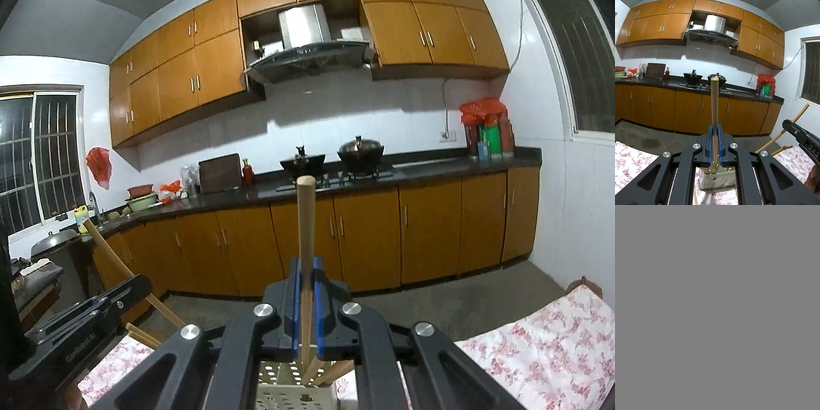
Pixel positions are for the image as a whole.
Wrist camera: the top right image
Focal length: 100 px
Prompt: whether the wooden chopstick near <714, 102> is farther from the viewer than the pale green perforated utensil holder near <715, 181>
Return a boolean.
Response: False

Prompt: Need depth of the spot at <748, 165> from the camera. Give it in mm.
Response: Around 54 millimeters.

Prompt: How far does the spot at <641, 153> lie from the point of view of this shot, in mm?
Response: Estimated at 281 millimeters.

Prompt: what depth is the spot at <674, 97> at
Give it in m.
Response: Roughly 1.229 meters.

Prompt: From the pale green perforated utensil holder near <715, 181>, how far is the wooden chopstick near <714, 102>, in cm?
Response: Straight line: 24.8 centimeters.

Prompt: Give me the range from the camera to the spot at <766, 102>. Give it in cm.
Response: Roughly 153.8 centimeters from the viewpoint.

